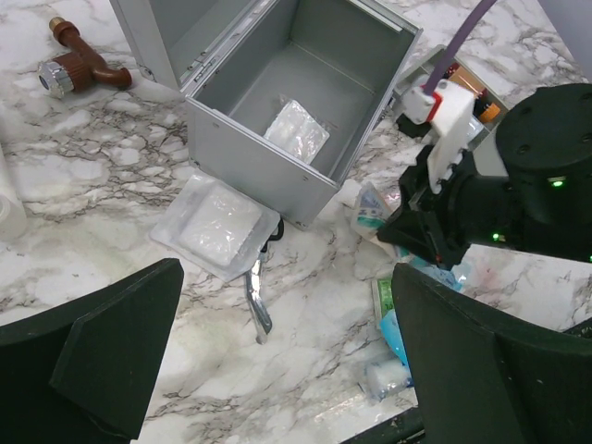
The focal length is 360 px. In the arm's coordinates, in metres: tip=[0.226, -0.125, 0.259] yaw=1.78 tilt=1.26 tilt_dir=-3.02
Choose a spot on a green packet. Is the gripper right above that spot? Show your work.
Green packet: at (381, 286)
Where the gripper would land: (233, 329)
Gap right in the image ≈ 0.166 m
Gap up in the image ≈ 0.052 m
Image right, in the arm's axes = (cos(yaw), sin(yaw)) = (cos(1.78), sin(1.78)) = (-0.208, 0.978)
Image up, in the arm's axes = (-sin(yaw), cos(yaw)) = (-0.978, -0.208)
Move = gap right · image right + gap up · image up = 0.166 · (-0.208, 0.978) + 0.052 · (-0.978, -0.208) = (-0.085, 0.152) m
New position = tip + move = (0.226, -0.125) + (-0.085, 0.152) = (0.141, 0.027) m
Length of the move = √((-0.085)² + 0.152²) = 0.174 m
Lined up (within 0.02 m)? 0.174 ≥ 0.02, so no
